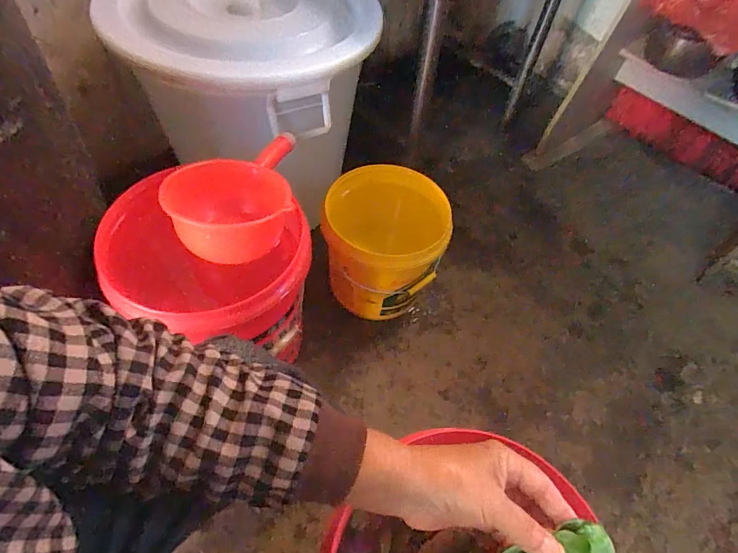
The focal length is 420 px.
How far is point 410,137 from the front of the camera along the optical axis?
1371 millimetres

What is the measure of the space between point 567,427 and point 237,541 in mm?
665

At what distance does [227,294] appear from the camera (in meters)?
0.686

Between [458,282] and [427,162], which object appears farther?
[427,162]

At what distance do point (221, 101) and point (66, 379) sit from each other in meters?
0.588

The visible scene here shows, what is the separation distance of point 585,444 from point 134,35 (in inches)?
44.25

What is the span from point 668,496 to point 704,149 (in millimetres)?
1032

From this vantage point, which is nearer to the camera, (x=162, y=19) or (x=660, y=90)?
(x=162, y=19)

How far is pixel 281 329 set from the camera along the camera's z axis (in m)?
0.718

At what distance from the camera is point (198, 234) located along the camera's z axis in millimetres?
553

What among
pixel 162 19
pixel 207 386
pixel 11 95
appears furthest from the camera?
pixel 162 19

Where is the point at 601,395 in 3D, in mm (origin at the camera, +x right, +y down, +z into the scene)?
(503, 258, 910)

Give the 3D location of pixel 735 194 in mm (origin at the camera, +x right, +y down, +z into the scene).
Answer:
(1082, -242, 1240)

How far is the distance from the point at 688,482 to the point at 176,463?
3.132 ft

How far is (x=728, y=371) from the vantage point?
3.208ft

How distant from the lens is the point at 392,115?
1238 mm

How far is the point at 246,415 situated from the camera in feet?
0.971

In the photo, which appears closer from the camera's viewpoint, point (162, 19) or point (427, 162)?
point (162, 19)

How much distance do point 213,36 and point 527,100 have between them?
121.5 cm

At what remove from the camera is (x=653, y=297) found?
1.093 m

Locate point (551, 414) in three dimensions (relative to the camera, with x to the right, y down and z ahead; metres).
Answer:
(0.381, 0.289, 0.880)

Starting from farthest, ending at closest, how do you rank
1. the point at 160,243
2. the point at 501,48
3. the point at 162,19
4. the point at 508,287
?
1. the point at 501,48
2. the point at 508,287
3. the point at 162,19
4. the point at 160,243

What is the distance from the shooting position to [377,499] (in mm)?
309
